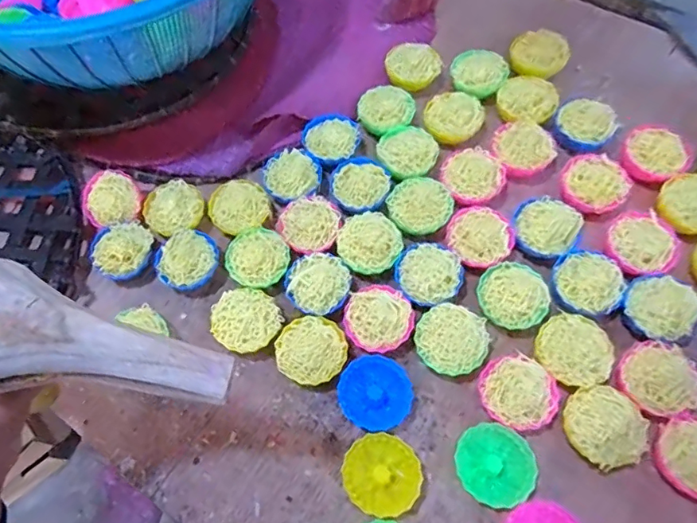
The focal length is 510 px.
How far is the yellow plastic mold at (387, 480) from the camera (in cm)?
41.9
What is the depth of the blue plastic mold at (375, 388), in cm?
44.7
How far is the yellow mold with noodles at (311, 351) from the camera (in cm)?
46.0
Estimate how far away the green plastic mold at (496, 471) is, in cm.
41.7
